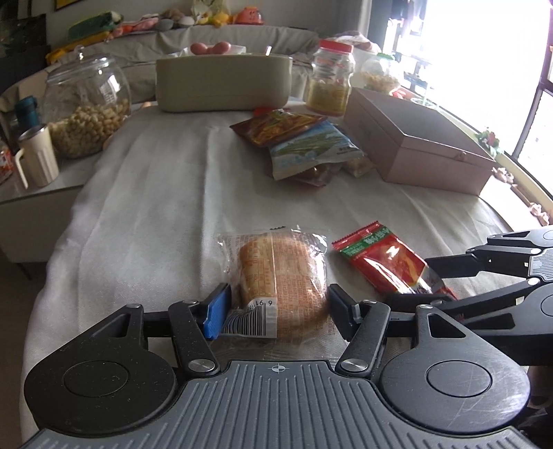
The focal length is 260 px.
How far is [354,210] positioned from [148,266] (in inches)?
7.71

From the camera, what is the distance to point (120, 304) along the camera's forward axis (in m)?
0.148

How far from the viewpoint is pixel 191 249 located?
194mm

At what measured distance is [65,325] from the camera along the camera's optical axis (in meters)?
0.126

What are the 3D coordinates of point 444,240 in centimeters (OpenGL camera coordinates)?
(17.8, -1.3, -23.2)

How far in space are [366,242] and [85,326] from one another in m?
0.222

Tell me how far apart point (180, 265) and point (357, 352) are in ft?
0.487

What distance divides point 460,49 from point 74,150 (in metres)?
3.467

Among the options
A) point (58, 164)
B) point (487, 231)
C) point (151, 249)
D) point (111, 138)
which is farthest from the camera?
point (58, 164)

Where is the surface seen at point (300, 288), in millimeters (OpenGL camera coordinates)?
(12, -31, -130)

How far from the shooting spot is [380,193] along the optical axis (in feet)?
0.912

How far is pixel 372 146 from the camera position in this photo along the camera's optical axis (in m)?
0.328

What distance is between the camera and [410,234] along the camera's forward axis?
233 millimetres

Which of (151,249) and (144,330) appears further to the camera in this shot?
(151,249)

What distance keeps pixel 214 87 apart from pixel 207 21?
1806 mm

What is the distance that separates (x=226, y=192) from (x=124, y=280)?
0.129 m

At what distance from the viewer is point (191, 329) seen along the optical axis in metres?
0.077

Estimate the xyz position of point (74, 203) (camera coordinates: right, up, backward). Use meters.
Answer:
(-0.218, 0.027, -0.217)

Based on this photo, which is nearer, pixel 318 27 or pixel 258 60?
pixel 258 60

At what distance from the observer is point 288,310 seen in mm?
121

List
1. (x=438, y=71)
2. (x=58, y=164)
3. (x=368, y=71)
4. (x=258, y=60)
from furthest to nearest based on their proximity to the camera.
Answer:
(x=438, y=71)
(x=58, y=164)
(x=368, y=71)
(x=258, y=60)

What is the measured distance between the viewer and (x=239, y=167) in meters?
0.283

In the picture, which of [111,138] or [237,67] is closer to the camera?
[111,138]
